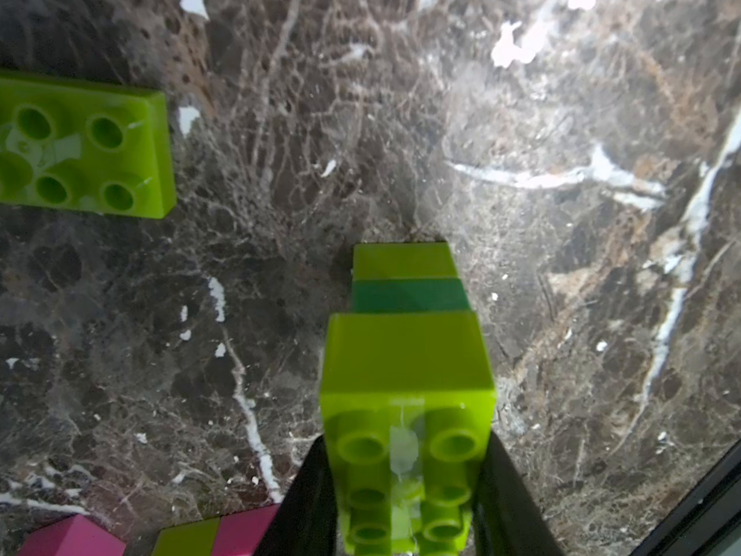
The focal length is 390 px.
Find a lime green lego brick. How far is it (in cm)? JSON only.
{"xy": [373, 259], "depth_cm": 11.9}
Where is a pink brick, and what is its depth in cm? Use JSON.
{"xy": [68, 555], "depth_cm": 17.5}
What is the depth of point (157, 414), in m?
0.158
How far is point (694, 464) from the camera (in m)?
0.200
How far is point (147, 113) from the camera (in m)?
0.097
